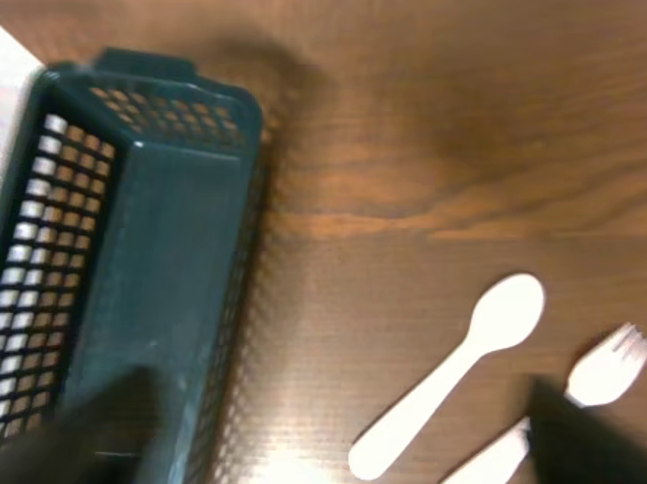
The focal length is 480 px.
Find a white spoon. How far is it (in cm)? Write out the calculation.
Pixel: (508, 309)
Opposite edges: (351, 469), (537, 282)
Span in the image = sqrt((537 - 351)**2 + (469 - 282)**2) = 264 px
Actual span ~ 16.1 cm
Distance = focal length * actual span / span in the image = 480 * 16.1 / 264 = 29.3 cm
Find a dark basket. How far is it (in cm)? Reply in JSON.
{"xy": [109, 278], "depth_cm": 31.5}
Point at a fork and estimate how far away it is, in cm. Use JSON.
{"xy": [606, 370], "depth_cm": 27.3}
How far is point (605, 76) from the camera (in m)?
0.308
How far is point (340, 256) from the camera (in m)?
0.306
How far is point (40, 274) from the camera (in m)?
0.273
